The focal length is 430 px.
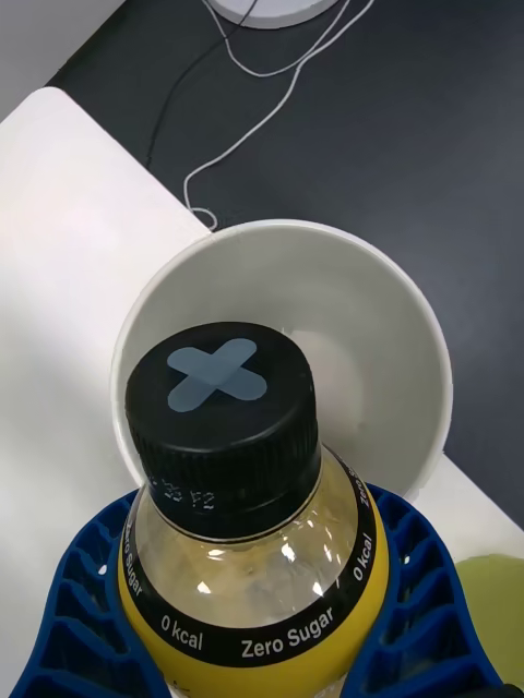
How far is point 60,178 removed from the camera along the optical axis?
1.891ft

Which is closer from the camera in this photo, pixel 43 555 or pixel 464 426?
pixel 43 555

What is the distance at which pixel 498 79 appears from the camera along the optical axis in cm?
127.8

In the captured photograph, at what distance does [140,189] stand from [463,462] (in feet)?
3.372

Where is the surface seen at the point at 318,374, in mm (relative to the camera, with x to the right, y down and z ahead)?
(68, 24, 481)

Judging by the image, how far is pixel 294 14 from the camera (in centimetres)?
138.9

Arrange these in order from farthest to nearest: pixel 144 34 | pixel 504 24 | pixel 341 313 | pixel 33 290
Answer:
1. pixel 144 34
2. pixel 504 24
3. pixel 33 290
4. pixel 341 313

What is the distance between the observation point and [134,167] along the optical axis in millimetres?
560

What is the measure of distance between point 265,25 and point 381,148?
0.606m

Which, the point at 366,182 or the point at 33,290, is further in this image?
the point at 366,182

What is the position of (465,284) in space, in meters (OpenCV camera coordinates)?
(0.583, -0.193, 1.197)

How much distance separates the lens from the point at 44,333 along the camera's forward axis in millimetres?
546

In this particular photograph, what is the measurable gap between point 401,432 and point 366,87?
138.9cm

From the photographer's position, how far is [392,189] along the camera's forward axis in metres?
1.274

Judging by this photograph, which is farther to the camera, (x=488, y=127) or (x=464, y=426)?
(x=488, y=127)

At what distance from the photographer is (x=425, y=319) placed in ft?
0.836

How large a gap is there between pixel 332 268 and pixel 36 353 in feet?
1.350

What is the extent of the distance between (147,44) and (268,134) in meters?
0.598

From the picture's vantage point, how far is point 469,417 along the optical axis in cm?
113.7

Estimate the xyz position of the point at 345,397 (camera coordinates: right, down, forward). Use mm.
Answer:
(96, 49, 471)

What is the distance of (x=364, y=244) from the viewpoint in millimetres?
265

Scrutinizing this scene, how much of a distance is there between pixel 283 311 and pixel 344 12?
147.4 centimetres

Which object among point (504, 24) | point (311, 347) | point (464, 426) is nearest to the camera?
point (311, 347)
